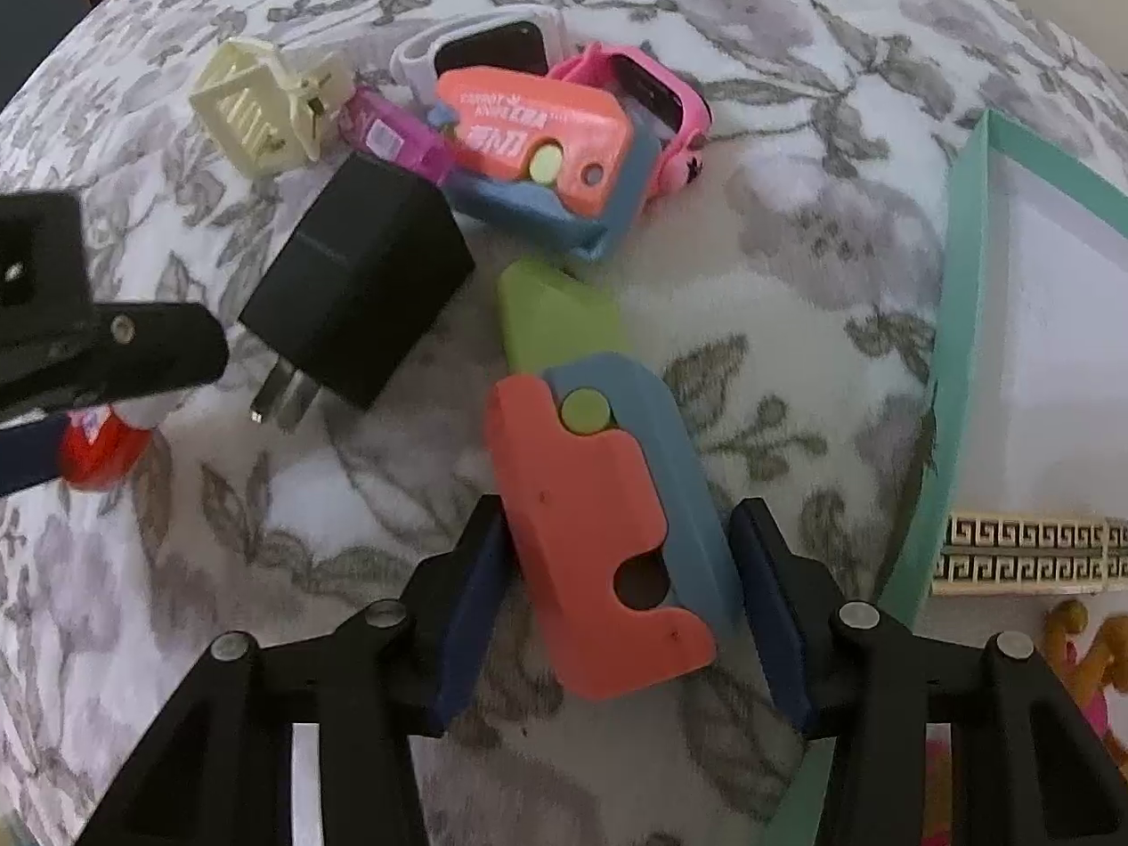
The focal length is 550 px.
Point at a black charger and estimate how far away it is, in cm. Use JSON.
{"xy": [357, 284], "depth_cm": 10.6}
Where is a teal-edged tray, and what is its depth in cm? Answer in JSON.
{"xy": [962, 293], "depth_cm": 12.5}
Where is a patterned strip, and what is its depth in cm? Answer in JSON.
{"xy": [1033, 556], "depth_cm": 10.1}
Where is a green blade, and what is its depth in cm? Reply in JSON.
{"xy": [552, 319], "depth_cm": 12.7}
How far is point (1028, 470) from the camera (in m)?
0.125
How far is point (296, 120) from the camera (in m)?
0.141
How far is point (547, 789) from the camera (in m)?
0.100
